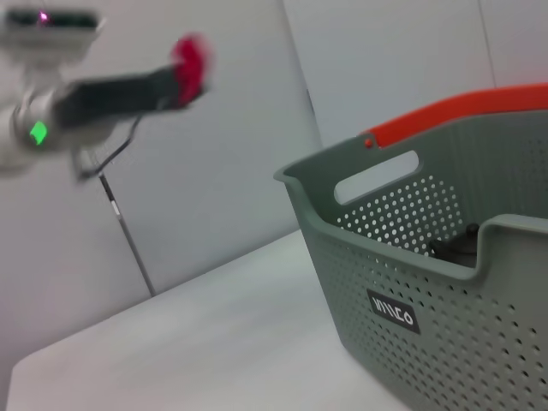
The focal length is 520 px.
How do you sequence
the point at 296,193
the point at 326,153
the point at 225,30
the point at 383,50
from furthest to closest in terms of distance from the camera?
the point at 225,30 → the point at 383,50 → the point at 326,153 → the point at 296,193

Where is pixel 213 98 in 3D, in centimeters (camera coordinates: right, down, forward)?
(-10.8, -17.9, 85.2)

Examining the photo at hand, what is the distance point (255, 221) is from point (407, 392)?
54.3 centimetres

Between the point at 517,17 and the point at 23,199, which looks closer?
the point at 517,17

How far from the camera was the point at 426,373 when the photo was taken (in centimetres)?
36.6

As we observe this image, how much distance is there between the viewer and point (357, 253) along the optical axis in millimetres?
386

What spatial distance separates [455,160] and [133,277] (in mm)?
545

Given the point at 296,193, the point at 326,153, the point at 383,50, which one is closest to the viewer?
the point at 296,193

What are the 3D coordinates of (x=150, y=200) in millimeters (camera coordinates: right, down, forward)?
(-210, -11, 847)

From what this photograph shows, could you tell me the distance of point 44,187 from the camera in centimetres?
78.9

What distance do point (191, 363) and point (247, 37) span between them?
20.64 inches

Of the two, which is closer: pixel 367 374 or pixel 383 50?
pixel 367 374

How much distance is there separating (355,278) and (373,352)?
2.96 inches

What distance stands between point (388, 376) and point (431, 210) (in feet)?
0.721

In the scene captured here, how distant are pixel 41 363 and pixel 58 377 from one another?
77 millimetres

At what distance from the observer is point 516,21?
1.686 feet

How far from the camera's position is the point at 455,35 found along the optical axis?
0.587 m

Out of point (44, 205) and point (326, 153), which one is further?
point (44, 205)

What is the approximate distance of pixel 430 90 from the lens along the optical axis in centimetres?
65.4

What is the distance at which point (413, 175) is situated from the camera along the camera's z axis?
574mm

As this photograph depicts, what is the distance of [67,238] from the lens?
81.4 cm

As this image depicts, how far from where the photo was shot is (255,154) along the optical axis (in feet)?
2.942

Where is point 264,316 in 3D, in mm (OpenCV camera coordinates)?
(-19, 140, 663)
